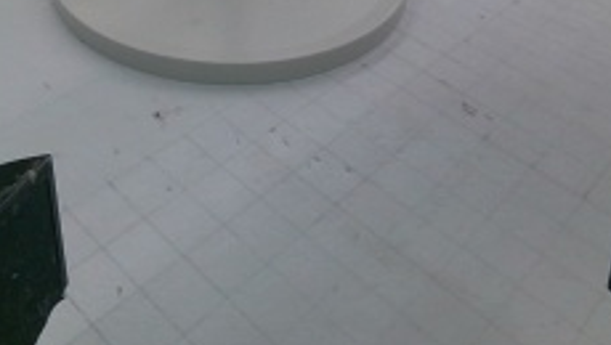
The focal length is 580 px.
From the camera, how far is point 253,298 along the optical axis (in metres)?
0.202

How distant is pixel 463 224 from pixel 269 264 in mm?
79

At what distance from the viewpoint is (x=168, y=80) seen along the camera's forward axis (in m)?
0.272

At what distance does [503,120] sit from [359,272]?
0.374ft

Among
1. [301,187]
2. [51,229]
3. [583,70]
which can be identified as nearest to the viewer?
[51,229]

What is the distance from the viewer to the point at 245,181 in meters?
0.236

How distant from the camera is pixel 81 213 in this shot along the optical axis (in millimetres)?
218

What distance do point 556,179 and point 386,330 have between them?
0.110m

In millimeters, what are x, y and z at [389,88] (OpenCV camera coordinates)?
(41, -41, 282)

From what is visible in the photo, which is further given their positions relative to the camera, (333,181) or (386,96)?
(386,96)

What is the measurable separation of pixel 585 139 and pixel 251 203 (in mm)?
160

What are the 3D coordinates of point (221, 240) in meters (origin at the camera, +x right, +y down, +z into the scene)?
(-0.032, 0.025, 0.217)

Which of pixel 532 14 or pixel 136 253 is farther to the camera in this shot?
pixel 532 14

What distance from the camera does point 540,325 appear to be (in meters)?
0.206

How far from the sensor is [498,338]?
0.201 m

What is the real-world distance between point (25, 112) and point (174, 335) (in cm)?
13.0

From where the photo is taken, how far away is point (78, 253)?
207 millimetres

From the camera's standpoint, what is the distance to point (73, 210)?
218 mm

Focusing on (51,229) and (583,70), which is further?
(583,70)

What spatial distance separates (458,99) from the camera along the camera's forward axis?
28.2cm

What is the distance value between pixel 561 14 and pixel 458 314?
0.721 feet

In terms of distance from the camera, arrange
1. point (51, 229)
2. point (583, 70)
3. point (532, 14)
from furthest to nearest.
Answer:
point (532, 14) → point (583, 70) → point (51, 229)

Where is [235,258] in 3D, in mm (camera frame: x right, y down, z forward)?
(-26, 31, 212)
